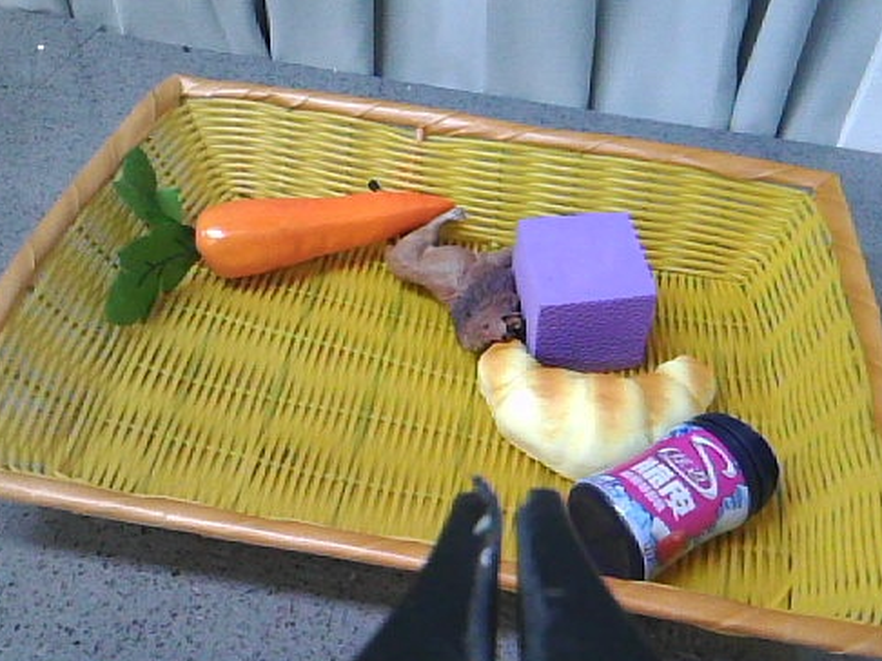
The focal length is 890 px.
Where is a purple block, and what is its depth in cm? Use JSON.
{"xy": [588, 291], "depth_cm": 42.6}
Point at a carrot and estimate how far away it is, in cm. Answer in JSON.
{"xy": [245, 236], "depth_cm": 46.6}
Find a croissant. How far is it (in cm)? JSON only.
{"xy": [579, 422], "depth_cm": 39.7}
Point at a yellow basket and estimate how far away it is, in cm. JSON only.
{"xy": [298, 409], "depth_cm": 43.4}
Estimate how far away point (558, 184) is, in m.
0.515
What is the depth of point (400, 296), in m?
0.495
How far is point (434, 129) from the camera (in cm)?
51.3
